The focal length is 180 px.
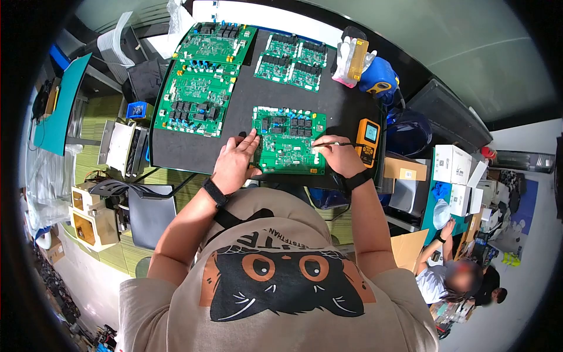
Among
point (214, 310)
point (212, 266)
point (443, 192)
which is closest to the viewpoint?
point (214, 310)

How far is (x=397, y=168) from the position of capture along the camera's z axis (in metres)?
0.67

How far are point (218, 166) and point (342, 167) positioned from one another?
25.9cm

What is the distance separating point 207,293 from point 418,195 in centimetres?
134.1

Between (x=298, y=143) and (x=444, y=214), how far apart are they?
92.3cm

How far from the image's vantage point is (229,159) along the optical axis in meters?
0.36

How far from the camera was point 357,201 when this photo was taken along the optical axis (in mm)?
369

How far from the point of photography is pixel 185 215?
0.30m

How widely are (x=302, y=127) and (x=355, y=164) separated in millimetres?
180

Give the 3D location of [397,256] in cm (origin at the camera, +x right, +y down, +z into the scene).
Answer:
(44.4, 33.3, 62.8)

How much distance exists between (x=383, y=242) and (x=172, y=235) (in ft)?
1.45

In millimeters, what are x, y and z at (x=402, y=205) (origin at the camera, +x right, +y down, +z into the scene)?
(759, 191, 1096)

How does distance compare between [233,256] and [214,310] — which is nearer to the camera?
[214,310]

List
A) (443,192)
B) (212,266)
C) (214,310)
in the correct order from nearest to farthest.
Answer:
1. (214,310)
2. (212,266)
3. (443,192)

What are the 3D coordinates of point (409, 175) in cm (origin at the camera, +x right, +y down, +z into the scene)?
(52.9, -1.6, 70.3)

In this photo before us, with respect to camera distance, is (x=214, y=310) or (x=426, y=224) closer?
(x=214, y=310)

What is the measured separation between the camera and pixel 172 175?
3.705 feet

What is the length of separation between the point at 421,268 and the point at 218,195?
3.903 feet

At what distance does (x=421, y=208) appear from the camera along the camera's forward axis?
1100mm

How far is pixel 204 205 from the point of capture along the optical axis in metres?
0.32

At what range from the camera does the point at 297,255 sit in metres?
0.22

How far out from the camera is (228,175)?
34.6 centimetres
